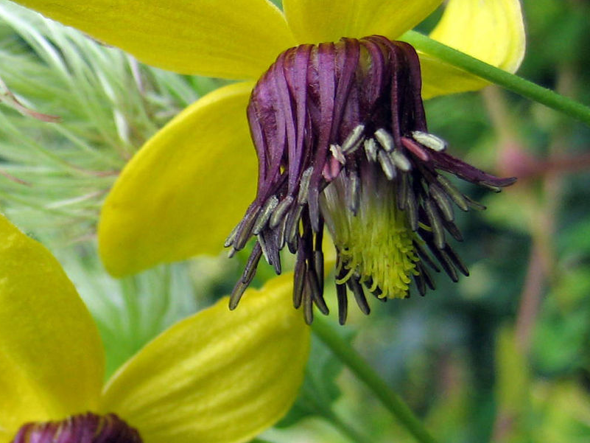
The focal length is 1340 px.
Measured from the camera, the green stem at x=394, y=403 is 12 centimeters away.
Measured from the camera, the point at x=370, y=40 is 11 centimeters away.
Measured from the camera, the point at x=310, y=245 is 11 centimeters away.
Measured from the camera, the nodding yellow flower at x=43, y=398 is 12 centimeters away.
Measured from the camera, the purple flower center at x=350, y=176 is 10 centimeters away.
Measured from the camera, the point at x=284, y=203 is 10 centimeters away.
